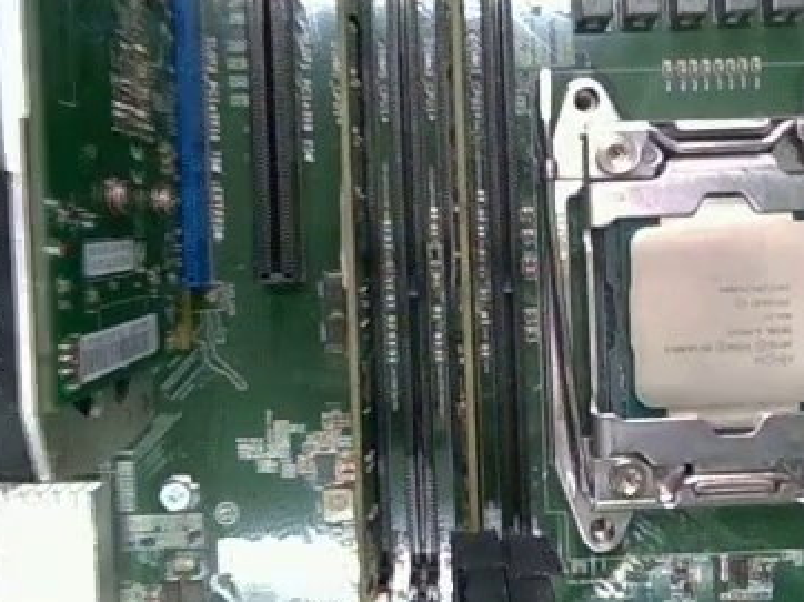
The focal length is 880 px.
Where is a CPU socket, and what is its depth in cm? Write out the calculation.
Position in the image: (722, 281)
Edge pixels: (721, 121), (734, 503)
Apparent size = sqrt((734 - 721)^2 + (503 - 121)^2) = 382 px
Actual size: about 8.2 cm
Depth = focal length * actual size / apparent size = 880 * 8.2 / 382 = 18.9 cm
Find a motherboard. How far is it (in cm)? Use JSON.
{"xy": [101, 167], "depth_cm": 14.3}
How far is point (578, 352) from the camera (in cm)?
19.1
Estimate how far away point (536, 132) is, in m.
0.192
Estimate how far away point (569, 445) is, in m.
0.191
